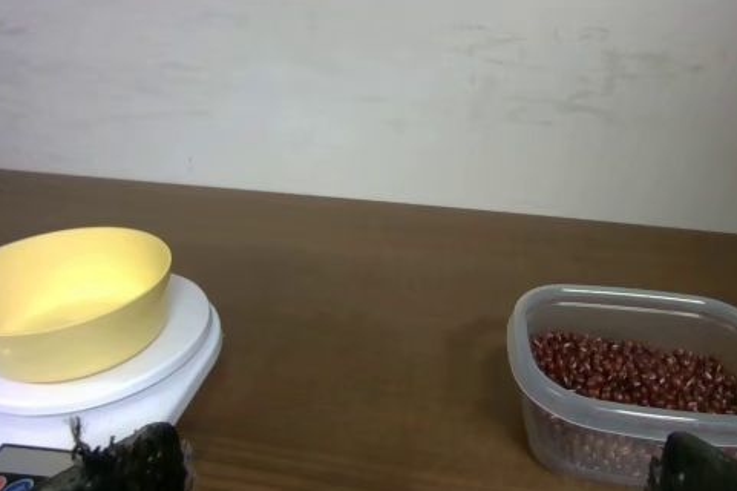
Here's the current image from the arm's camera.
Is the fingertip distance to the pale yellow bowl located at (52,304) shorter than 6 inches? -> no
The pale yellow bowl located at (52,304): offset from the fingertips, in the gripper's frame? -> left: 9.9 inches; down: 3.5 inches; forward: 8.6 inches
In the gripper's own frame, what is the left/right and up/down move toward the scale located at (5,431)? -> left: 9.0 inches; down: 4.7 inches
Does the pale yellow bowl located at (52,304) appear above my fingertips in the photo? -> yes
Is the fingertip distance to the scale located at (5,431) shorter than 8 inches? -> no
